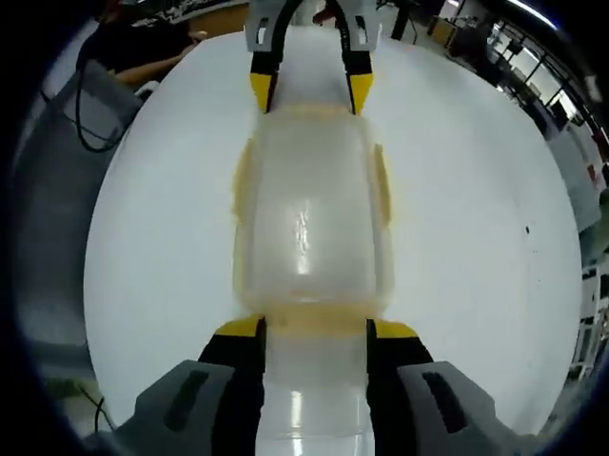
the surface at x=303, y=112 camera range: 172 millimeters
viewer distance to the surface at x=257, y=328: 88 millimeters
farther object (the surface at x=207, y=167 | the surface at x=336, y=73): the surface at x=336, y=73
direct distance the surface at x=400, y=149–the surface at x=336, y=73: 148 millimeters
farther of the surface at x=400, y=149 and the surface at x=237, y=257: the surface at x=400, y=149
